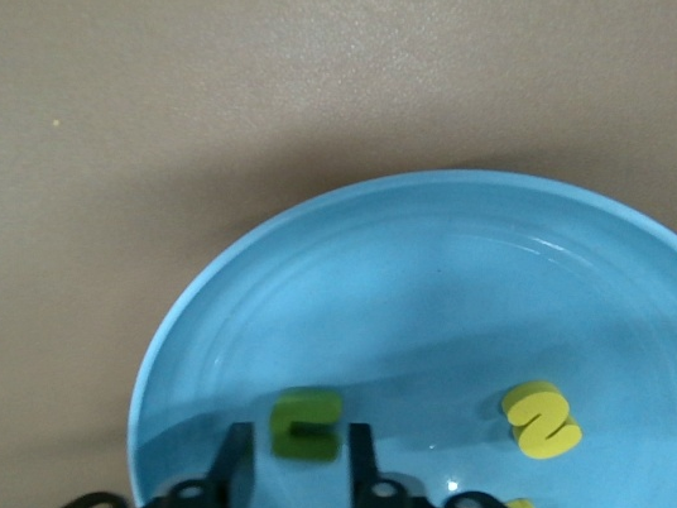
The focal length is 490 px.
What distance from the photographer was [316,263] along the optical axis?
14.6 cm

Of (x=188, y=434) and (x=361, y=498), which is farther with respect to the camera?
(x=188, y=434)

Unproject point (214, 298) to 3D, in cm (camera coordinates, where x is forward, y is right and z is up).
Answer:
(14.3, -3.7, -1.3)

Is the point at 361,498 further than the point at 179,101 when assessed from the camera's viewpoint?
No

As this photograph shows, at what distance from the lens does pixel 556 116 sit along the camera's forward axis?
0.144 meters

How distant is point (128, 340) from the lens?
170 millimetres

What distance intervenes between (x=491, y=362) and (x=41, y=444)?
0.559ft

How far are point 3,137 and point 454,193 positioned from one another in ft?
0.464

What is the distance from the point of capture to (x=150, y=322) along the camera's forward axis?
0.168 meters

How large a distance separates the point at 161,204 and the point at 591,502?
176 millimetres

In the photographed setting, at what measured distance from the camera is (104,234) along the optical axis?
0.160 m

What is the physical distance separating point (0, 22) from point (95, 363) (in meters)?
0.113

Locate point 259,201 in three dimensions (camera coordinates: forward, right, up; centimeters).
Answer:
(15.5, -2.5, 1.7)

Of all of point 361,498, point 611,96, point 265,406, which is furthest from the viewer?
point 265,406

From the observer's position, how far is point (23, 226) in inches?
6.35

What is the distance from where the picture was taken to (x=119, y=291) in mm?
165

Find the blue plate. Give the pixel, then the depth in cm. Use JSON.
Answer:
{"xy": [427, 260], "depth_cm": 14.7}

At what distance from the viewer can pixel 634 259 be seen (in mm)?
135
